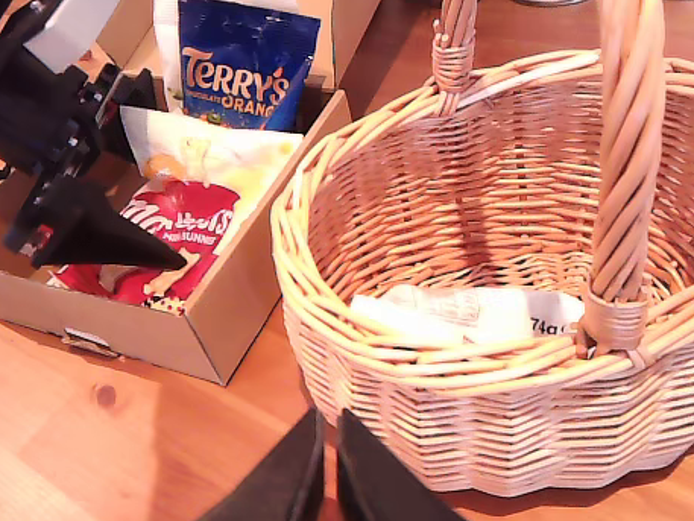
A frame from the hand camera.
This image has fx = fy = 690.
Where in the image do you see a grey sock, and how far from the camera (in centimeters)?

Not in view

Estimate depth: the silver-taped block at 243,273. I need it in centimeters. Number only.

Not in view

What is the true 3D distance from the basket at 430,421 to point 621,461? I need it in centimeters. Number only.

8.2

What's the depth to point 246,126? I need it in centimeters. Number only.

46.7

